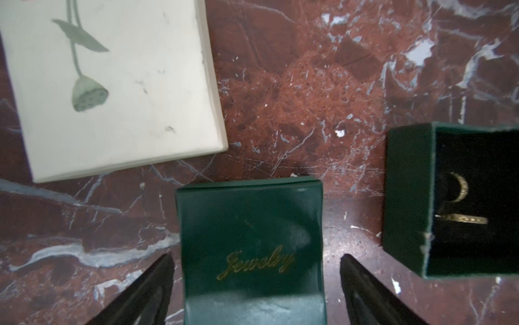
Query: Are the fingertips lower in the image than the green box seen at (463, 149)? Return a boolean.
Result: True.
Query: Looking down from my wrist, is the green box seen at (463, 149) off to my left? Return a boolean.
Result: False
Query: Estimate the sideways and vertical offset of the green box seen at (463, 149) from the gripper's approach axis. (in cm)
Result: Right by 13.1 cm / up by 4.2 cm.
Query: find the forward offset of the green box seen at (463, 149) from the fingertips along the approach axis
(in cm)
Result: 4.4 cm.
